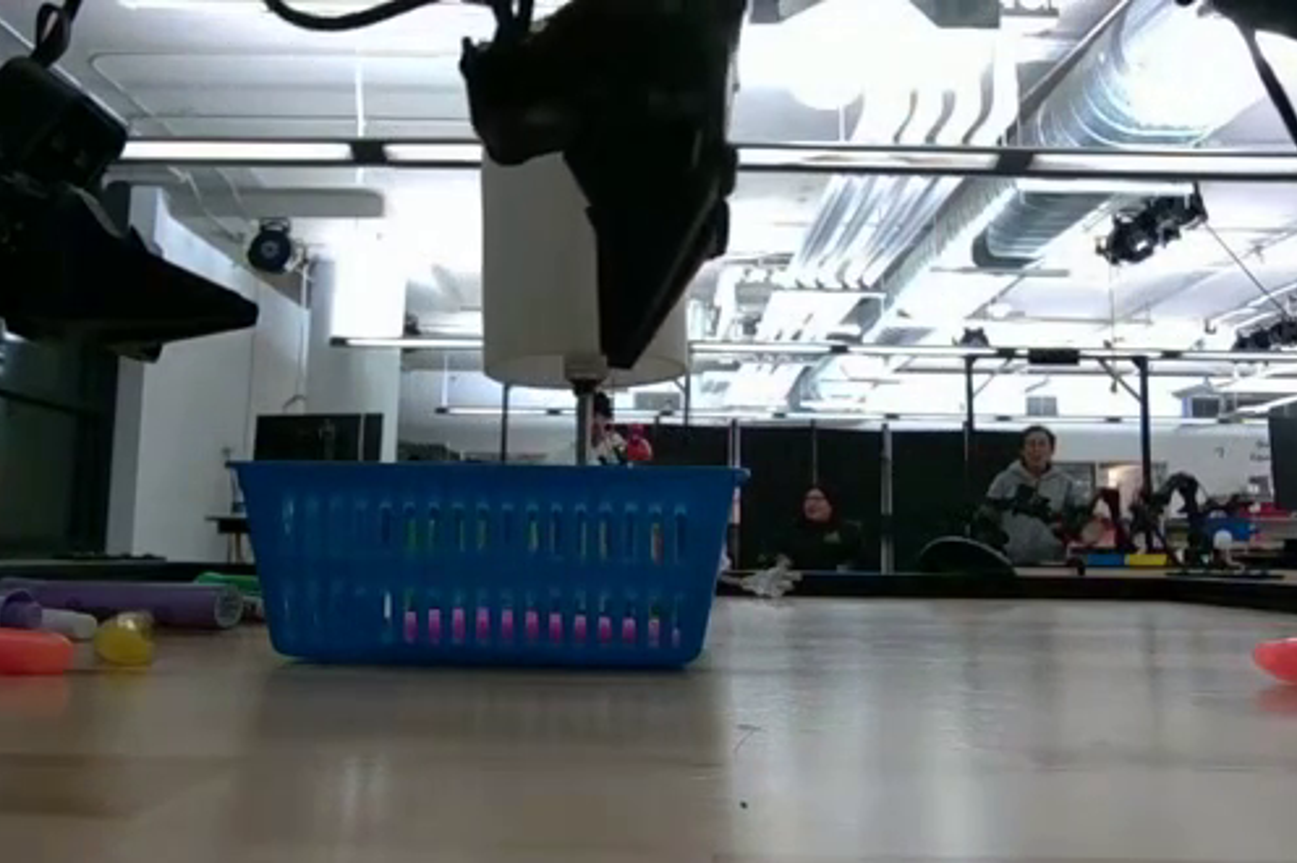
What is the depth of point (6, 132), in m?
0.36
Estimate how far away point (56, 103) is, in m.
0.37
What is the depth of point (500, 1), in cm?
32.9
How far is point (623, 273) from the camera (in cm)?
33.7
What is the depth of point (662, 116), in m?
0.33
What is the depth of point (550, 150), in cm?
38.9
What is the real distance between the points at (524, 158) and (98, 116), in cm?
19.6
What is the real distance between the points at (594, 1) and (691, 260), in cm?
12.1
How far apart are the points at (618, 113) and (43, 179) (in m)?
0.27
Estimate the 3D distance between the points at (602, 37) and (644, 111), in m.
0.04
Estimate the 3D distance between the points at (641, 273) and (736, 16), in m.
0.11
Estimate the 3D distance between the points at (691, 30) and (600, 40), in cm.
2.9
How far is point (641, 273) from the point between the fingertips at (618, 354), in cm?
3.7
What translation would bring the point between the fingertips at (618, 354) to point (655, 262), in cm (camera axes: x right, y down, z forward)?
1.5, -3.3, -2.1
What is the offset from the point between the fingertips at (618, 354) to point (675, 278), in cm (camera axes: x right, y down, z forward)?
2.4, -3.5, 1.4
